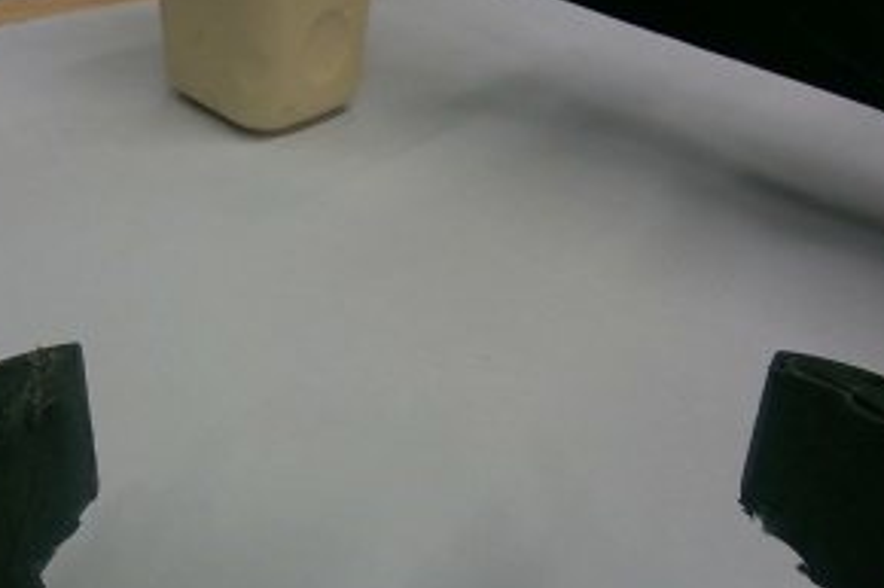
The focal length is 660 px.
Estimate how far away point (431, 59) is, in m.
0.43
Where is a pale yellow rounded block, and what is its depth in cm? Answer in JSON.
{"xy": [263, 38], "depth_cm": 28.7}
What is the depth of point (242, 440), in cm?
19.5
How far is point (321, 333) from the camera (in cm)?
23.2
